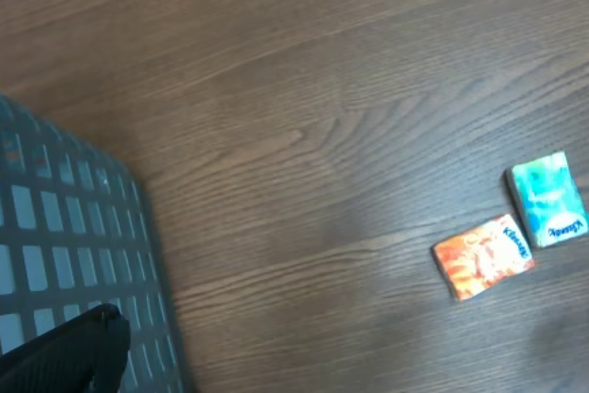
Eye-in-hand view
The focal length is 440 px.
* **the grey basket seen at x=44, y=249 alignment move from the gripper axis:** left by 18.5 cm, then down by 8.0 cm
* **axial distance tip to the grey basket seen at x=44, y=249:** 13.8 cm
